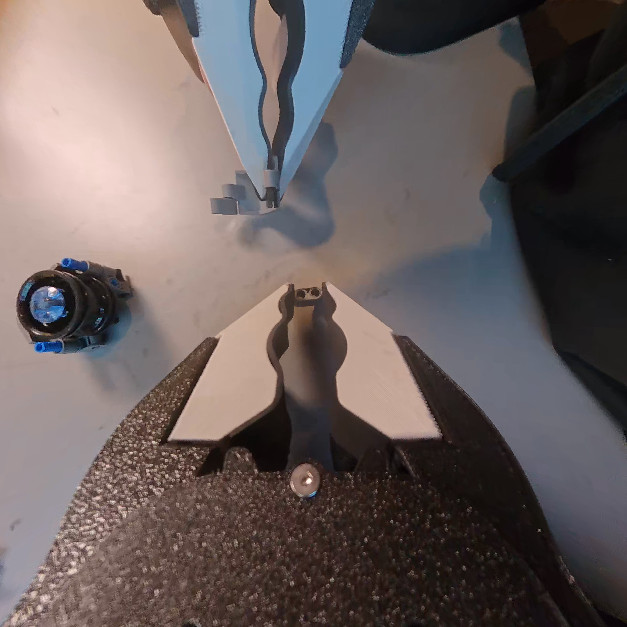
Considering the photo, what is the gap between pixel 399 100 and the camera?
18.7 cm

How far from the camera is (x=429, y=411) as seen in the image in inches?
2.76

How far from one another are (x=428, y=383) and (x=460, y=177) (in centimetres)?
16.2

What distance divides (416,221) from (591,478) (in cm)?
17.1

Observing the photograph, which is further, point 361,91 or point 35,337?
point 361,91

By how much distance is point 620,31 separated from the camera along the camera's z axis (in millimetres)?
130

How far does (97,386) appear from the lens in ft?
0.464

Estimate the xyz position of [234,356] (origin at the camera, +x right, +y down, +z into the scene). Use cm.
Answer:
(-2.6, 1.4, 8.7)

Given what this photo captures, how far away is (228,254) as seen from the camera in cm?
16.0

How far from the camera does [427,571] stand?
41 millimetres

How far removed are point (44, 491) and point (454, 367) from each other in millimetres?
222

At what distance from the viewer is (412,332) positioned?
15.4cm

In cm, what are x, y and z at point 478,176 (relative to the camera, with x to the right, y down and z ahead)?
(11.1, -9.2, 17.6)

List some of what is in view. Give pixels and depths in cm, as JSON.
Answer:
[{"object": "tabletop", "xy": [102, 136], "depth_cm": 17.2}, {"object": "assembly", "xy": [237, 198], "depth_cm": 16.6}]

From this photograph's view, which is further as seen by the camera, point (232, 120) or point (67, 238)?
point (67, 238)

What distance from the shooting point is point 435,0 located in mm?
181

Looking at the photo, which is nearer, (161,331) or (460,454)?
(460,454)

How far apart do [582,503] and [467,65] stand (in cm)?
29.0
